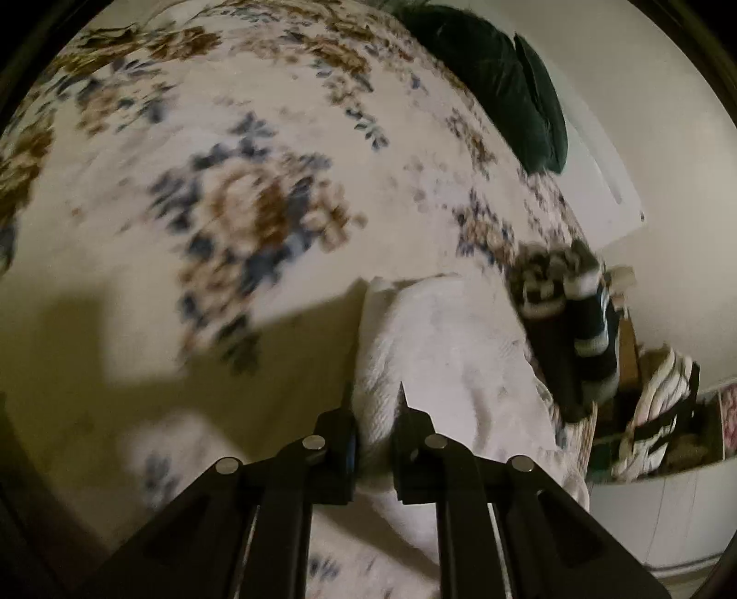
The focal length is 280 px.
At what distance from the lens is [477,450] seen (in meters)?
0.202

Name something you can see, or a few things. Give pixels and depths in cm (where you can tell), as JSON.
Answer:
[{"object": "white ribbed knit garment", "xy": [442, 340]}, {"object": "dark green pillow", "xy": [498, 79]}, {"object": "floral bedspread", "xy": [240, 152], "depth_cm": 23.3}]

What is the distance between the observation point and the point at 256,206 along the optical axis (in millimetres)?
236

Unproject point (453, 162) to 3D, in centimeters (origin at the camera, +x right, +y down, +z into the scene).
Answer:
(15.4, -28.5, 46.8)

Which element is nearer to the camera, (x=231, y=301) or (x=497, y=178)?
(x=231, y=301)

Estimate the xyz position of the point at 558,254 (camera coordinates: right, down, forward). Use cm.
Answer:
(37.9, -11.9, 47.8)

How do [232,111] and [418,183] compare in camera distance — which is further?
[418,183]

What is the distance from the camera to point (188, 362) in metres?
0.177

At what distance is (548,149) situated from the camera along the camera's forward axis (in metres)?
0.784

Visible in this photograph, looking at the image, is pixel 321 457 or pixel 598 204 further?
pixel 598 204

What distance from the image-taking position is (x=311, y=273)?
0.836ft

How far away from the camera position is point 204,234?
204 mm

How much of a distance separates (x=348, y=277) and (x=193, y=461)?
0.216 meters

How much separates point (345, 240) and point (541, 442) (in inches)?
12.53

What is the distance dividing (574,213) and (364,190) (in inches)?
61.42

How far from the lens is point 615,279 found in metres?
1.345

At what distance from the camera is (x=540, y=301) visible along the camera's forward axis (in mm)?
407

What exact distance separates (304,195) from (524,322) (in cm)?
40.1
